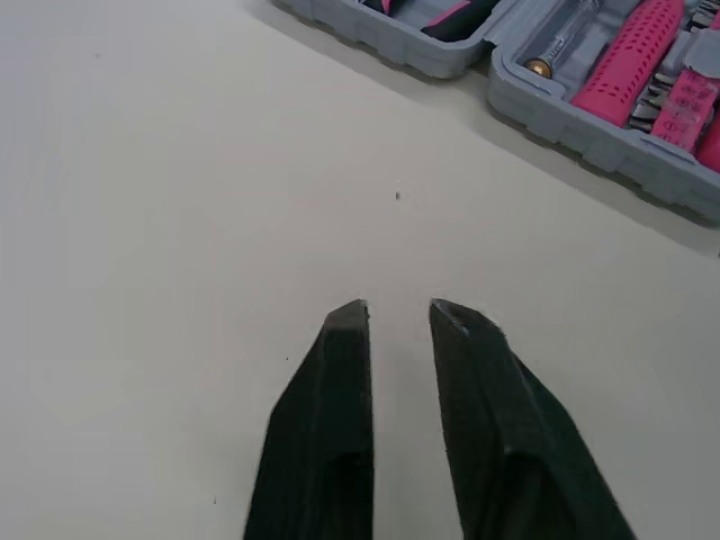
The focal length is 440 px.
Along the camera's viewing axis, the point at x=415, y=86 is 20 cm out.
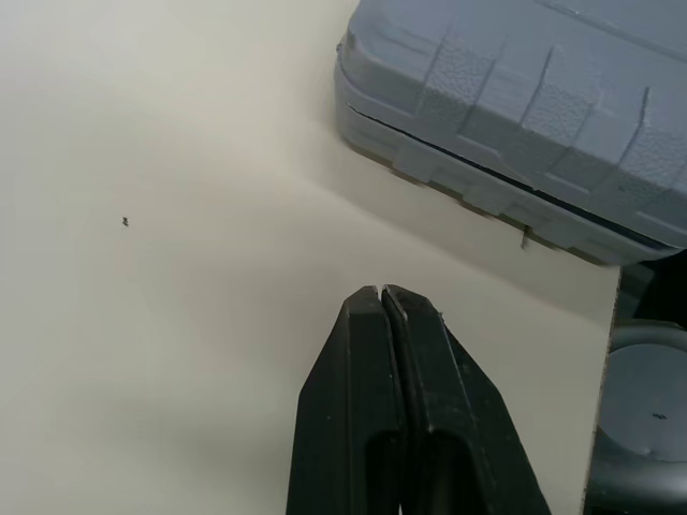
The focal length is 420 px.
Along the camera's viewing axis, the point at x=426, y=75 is 10 cm out.
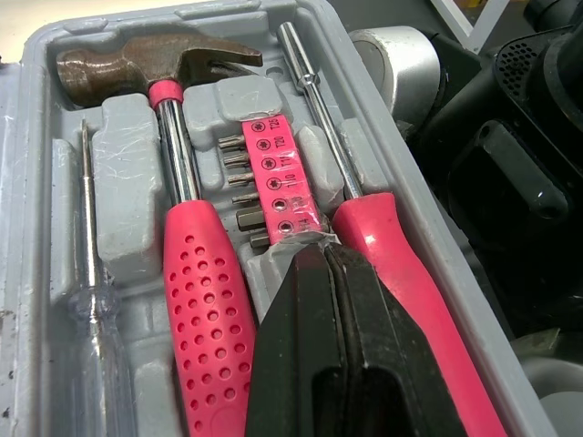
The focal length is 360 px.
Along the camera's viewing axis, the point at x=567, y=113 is 14 cm out.
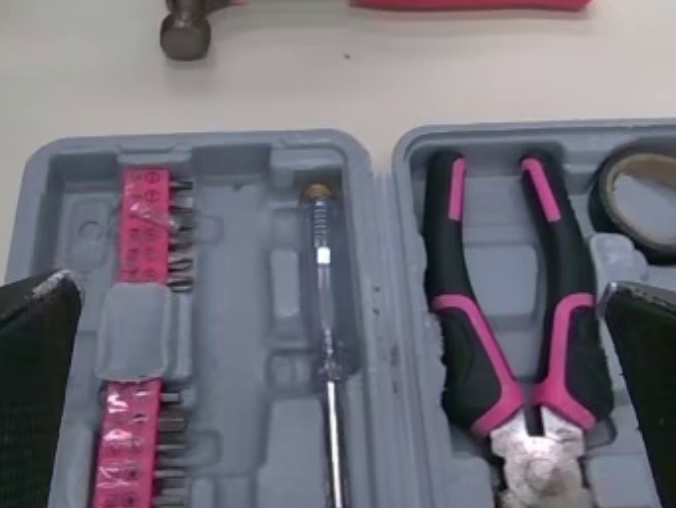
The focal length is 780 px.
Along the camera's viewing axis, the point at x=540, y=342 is 25 cm out.
